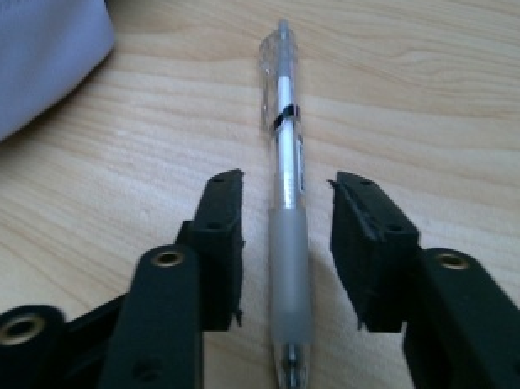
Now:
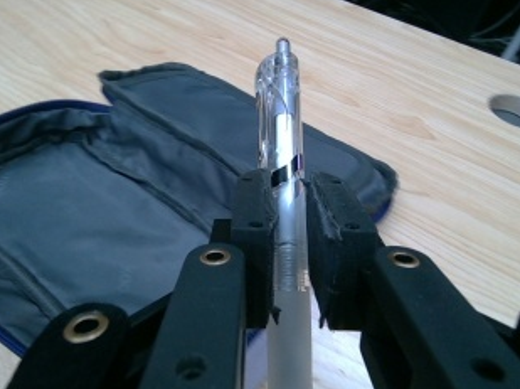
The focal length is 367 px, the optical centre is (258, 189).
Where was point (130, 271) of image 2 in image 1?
out of view
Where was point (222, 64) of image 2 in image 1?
out of view
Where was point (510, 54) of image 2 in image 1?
out of view
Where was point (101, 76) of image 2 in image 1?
out of view
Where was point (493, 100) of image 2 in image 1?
out of view
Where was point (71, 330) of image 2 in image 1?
on the gripper
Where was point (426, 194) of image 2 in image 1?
out of view
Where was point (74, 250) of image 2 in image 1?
out of view
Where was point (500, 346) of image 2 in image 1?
on the gripper
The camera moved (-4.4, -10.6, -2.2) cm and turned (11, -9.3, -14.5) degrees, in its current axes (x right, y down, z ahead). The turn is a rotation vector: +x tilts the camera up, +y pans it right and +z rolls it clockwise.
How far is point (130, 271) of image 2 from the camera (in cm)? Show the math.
In image 1: out of view, so can't triangulate
Estimated depth ~ 20.1 cm
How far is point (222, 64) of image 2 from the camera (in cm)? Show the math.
In image 1: out of view, so can't triangulate
Estimated depth ~ 34.9 cm
